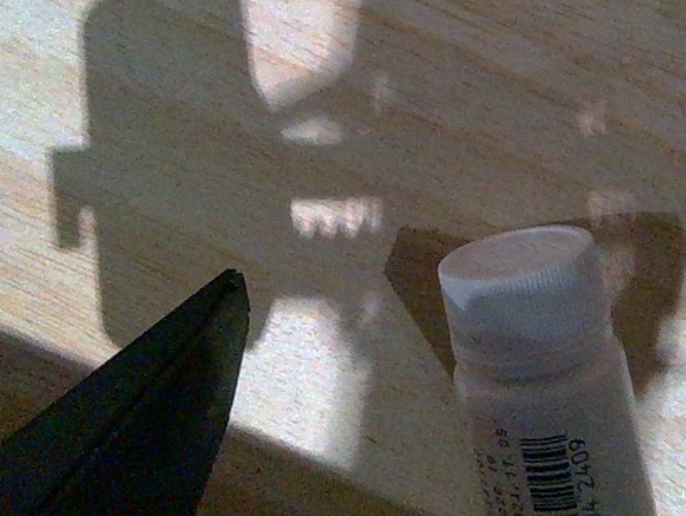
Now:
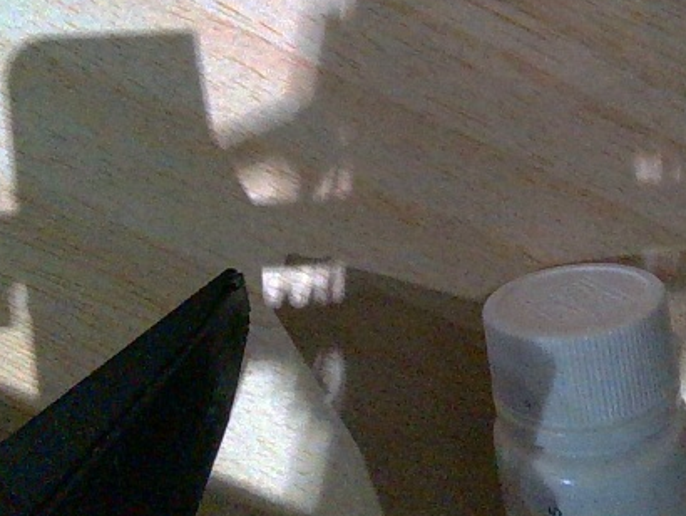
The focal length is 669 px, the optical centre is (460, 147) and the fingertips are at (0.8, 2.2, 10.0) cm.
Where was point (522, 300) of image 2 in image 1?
[471, 255]
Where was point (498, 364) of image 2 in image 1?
[450, 308]
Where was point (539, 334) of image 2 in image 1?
[476, 279]
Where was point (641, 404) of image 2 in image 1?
[568, 337]
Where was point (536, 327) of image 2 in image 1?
[475, 274]
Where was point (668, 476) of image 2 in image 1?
[597, 402]
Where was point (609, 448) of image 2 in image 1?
[542, 374]
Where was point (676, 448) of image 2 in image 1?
[603, 377]
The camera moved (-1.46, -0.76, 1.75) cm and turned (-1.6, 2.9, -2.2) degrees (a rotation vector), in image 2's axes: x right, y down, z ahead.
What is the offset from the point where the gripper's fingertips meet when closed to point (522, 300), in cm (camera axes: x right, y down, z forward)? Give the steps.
Same point in image 1: (471, 255)
Lens distortion: small
With the camera's turn undone = (471, 255) rotated by (1.6, -2.9, 2.2) degrees = (433, 236)
Parallax in x = 433 - 522 = -89 px
Pixels from centre = 433 - 460 = -27 px
Depth = (focal length × move right - pixels from centre × move ahead) / parallax = (669 × (-1.46) - (-27) × 1.75) / (-89) = (-976.74 - (-47.25)) / (-89) = -929.49 / (-89) = 10.4 cm
Right of the camera = (x - centre x) × depth / focal length = (522 - 460) × 10.4 / 669 = 1.0 cm
Down from the camera = (y - centre y) × depth / focal length = (300 - 147) × 10.4 / 669 = 2.4 cm
From the fingertips = (right, down, depth) - fingertips = (1.0, 2.4, 10.4) - (0.8, 2.2, 10.0) = (0.2, 0.2, 0.4) cm
Between the fingers? yes
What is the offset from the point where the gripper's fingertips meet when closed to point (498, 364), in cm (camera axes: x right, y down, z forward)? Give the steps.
Same point in image 1: (450, 308)
Lens distortion: small
With the camera's turn undone = (450, 308) rotated by (1.6, -2.9, 2.2) degrees = (410, 288)
Parallax in x = 410 - 498 = -88 px
Pixels from centre = 410 - 460 = -50 px
Depth = (focal length × move right - pixels from centre × move ahead) / parallax = (669 × (-1.46) - (-50) × 1.75) / (-88) = (-976.74 - (-87.5)) / (-88) = -889.24 / (-88) = 10.1 cm
Right of the camera = (x - centre x) × depth / focal length = (498 - 460) × 10.1 / 669 = 0.6 cm
Down from the camera = (y - centre y) × depth / focal length = (364 - 147) × 10.1 / 669 = 3.3 cm
From the fingertips = (right, down, depth) - fingertips = (0.6, 3.3, 10.1) - (0.8, 2.2, 10.0) = (-0.2, 1.1, 0.1) cm
Between the fingers? yes
